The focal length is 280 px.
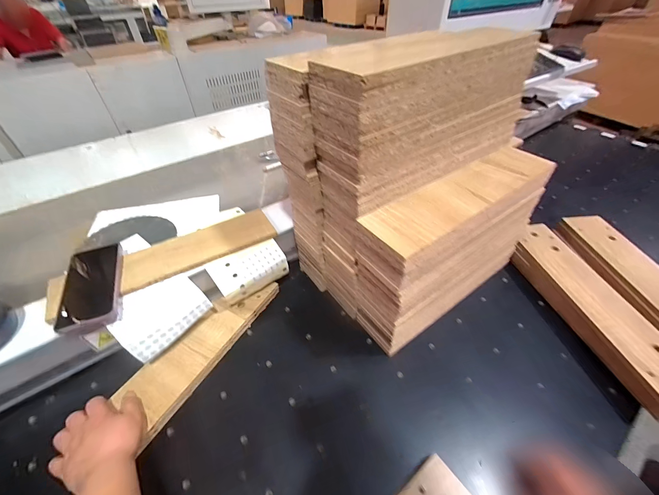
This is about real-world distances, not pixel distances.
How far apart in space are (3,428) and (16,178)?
2.009 ft

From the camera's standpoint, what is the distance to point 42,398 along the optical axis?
1.482 feet

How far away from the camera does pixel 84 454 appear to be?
35.1 centimetres

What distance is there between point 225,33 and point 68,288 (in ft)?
7.737

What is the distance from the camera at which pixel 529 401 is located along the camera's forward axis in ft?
1.418

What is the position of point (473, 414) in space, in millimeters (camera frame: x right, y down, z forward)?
(216, 250, 426)

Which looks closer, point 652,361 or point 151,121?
point 652,361

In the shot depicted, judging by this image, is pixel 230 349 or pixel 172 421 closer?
pixel 172 421

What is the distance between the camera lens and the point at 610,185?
84.8 centimetres

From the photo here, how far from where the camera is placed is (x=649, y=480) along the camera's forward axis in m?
0.929

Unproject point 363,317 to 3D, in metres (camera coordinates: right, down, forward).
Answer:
(0.062, 0.126, 0.512)

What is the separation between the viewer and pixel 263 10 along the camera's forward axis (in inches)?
82.36

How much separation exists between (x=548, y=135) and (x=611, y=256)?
686mm

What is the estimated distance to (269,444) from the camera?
15.99 inches

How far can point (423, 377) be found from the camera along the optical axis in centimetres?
47.3

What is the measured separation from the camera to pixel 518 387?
45.0 centimetres

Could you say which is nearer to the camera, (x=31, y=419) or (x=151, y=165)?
(x=31, y=419)

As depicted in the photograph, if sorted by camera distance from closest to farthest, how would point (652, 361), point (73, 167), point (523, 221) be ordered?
point (652, 361) < point (523, 221) < point (73, 167)

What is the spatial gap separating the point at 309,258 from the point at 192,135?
62.3 centimetres

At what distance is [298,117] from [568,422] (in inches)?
22.39

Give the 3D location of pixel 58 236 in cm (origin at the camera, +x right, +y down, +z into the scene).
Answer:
(-54.4, -2.3, 56.9)

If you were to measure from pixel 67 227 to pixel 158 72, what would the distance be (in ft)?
4.706

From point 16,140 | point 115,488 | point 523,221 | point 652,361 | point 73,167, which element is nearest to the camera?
point 115,488
